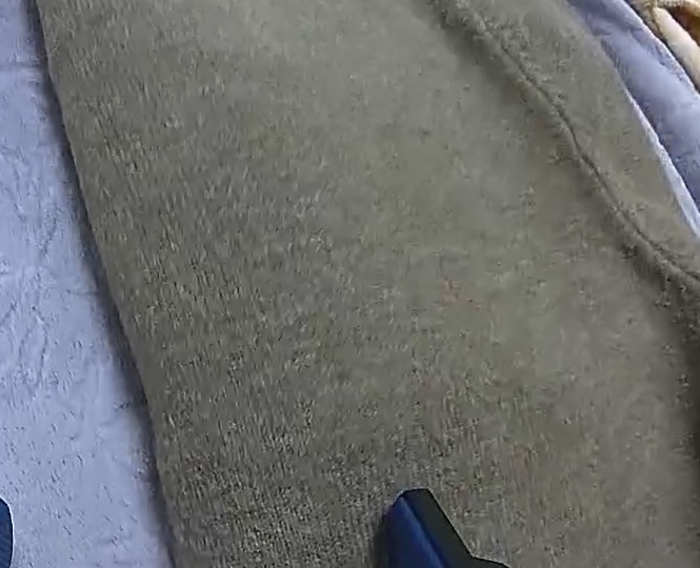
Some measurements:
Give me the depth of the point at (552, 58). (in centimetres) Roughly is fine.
23 cm.
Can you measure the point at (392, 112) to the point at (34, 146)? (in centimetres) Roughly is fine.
10 cm.
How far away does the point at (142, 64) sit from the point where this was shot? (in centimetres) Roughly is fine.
16 cm.
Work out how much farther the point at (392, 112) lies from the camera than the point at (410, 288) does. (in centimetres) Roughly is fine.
3 cm.
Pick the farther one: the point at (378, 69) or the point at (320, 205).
The point at (378, 69).
